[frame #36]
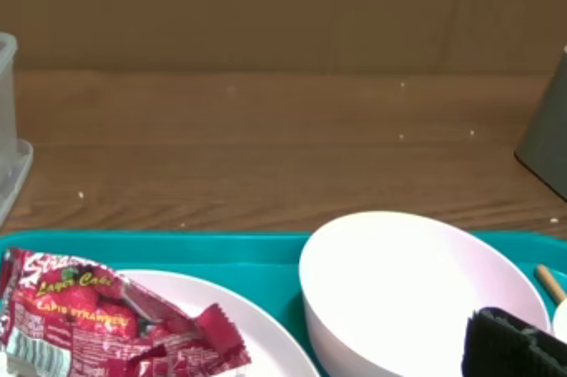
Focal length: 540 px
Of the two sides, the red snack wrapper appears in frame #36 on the left.
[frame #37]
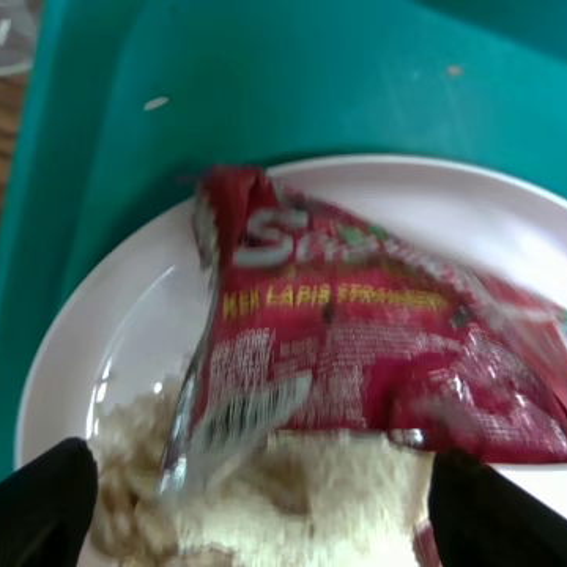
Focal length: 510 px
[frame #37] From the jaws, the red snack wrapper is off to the right as seen in the photo.
